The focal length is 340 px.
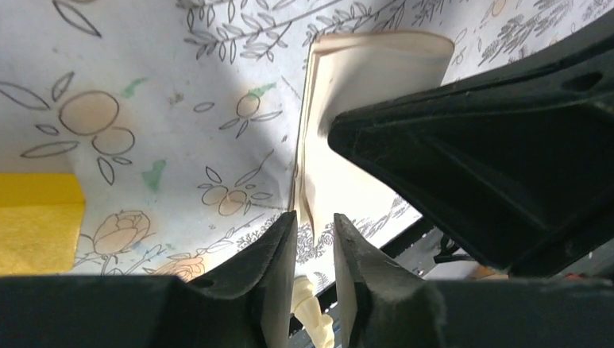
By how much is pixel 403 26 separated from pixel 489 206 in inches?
2.89

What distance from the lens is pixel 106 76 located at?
0.265 feet

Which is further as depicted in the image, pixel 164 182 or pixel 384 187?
pixel 384 187

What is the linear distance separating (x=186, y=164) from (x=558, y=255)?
0.388 ft

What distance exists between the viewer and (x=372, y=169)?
0.130 m

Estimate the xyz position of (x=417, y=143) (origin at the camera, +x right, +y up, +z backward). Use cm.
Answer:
(3.8, 1.1, -11.8)

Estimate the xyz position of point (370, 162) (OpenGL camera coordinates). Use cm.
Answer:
(2.4, 0.4, -13.0)

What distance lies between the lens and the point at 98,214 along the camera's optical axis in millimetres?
102

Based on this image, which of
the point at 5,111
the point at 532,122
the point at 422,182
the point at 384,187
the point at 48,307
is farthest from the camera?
the point at 384,187

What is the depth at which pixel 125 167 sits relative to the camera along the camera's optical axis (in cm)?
9.8

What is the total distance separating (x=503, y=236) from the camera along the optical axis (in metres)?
0.113

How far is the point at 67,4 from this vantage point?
0.069 meters

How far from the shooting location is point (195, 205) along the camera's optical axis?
12.3 cm

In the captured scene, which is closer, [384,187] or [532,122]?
[532,122]

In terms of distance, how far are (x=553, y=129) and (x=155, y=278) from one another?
0.349ft

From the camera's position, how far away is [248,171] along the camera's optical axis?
0.128 m

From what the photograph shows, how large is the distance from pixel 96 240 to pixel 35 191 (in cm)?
3.1

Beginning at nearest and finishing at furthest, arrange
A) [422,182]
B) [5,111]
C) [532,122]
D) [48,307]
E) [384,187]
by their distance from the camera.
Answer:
[48,307] → [5,111] → [532,122] → [422,182] → [384,187]

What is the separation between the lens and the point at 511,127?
10.0 cm

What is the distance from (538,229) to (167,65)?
117 millimetres

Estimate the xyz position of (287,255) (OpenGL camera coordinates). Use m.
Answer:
(-0.006, -0.025, -0.106)

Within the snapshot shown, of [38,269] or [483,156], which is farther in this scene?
[483,156]

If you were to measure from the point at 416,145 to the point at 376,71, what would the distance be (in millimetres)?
35
